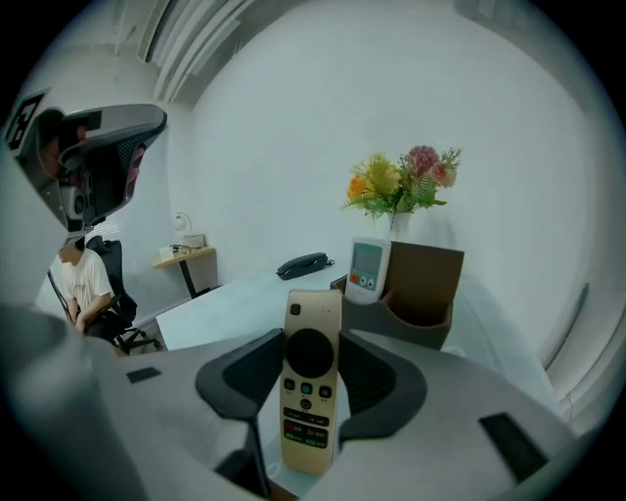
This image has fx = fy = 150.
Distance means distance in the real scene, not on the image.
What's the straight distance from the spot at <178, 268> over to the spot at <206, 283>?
38cm
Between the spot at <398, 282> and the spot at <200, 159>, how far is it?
186cm
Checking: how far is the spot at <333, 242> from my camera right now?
62cm
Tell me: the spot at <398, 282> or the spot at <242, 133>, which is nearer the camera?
the spot at <398, 282>
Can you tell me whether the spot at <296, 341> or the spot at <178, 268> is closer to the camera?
the spot at <296, 341>
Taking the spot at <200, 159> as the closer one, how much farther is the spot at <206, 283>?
43cm
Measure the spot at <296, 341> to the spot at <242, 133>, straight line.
115cm
